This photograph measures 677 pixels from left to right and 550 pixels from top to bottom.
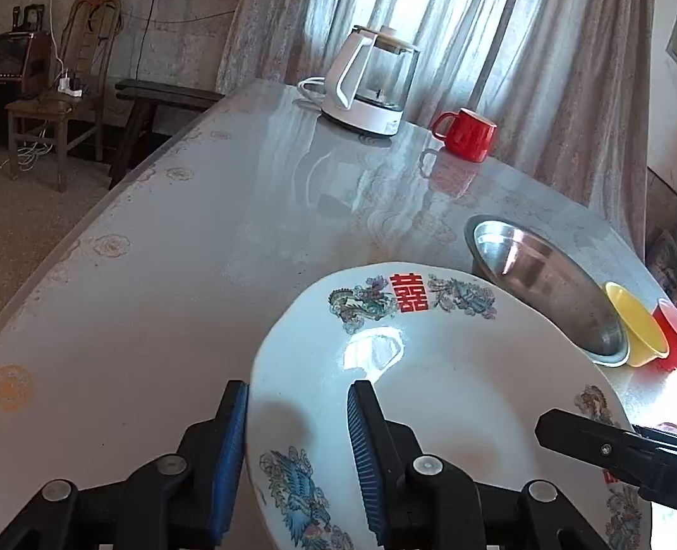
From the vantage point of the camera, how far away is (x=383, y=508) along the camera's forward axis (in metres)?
0.068

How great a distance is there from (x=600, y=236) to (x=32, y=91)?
2466 millimetres

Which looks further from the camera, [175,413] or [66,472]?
[175,413]

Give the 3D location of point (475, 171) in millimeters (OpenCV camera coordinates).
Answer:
(250, -187, 657)

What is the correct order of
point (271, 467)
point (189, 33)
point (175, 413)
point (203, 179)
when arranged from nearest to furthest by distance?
point (271, 467) → point (175, 413) → point (203, 179) → point (189, 33)

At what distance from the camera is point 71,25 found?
136.9 cm

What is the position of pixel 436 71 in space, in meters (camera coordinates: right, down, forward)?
(0.478, -0.948, 1.607)

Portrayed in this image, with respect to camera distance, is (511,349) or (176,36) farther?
(176,36)

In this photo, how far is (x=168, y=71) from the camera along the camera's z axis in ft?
5.461

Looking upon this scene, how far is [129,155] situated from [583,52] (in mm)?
2264

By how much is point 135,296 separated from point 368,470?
0.170 meters

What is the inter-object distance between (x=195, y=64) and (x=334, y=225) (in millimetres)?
1805

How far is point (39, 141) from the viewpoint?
1460 millimetres

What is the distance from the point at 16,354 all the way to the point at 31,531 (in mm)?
141

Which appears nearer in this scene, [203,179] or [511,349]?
[511,349]

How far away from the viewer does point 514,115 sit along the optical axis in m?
1.637

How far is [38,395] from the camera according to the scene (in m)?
0.132

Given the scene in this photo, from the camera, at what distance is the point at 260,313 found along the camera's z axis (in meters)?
0.222

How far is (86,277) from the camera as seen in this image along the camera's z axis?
19.4 centimetres

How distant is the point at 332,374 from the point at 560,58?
197.2 cm

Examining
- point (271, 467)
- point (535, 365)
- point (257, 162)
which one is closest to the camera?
point (271, 467)

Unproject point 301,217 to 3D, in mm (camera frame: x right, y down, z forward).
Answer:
(-31, -48, 321)

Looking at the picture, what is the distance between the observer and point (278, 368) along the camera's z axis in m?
0.119
